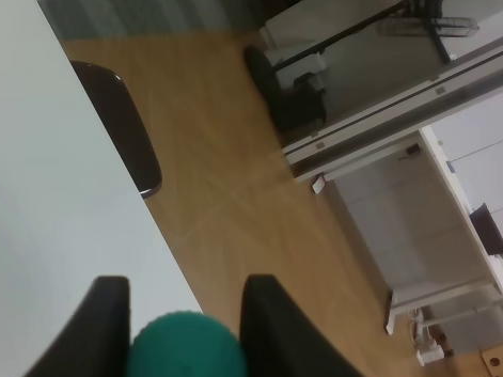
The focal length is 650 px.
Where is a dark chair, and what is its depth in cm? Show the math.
Pixel: (123, 136)
Endpoints: (92, 64), (158, 188)
Size in pixels = √((158 − 92)² + (188 − 64)²) = 140 px
Actual size ≈ 27.0 cm
Depth = focal length × actual size ÷ size in pixels = 650 × 27.0 ÷ 140 = 125.4 cm
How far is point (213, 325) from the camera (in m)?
0.11
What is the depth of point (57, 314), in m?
0.45
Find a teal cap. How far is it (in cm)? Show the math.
Pixel: (185, 376)
Endpoints: (127, 364), (245, 364)
Size in pixels = 245 − 127 = 118 px
Actual size ≈ 1.9 cm
Depth = focal length × actual size ÷ size in pixels = 650 × 1.9 ÷ 118 = 10.5 cm
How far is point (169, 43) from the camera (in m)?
2.87
